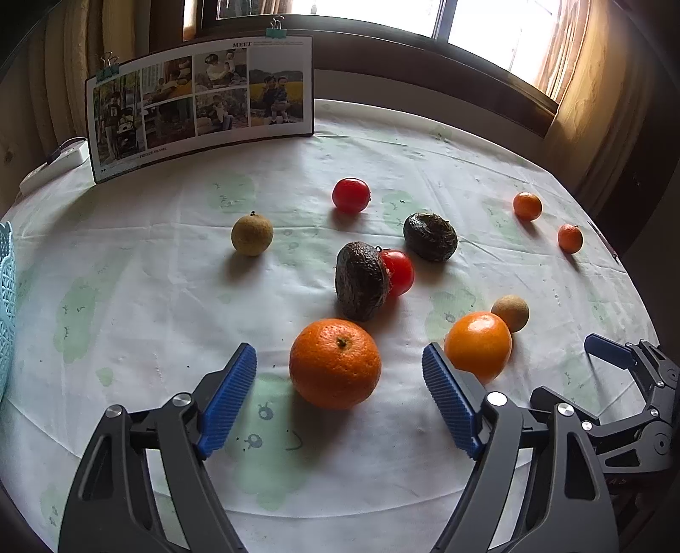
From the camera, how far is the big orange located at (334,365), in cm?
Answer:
Looks like 9 centimetres.
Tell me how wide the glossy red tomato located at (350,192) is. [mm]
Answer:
The glossy red tomato located at (350,192): about 28 millimetres.
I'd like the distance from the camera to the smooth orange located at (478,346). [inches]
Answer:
4 inches, roughly.
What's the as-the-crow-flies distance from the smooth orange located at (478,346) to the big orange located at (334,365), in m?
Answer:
Looks like 0.07 metres.
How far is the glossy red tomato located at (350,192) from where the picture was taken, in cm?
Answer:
Close to 19 centimetres.
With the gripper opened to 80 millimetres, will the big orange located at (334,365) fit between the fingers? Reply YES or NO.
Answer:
YES
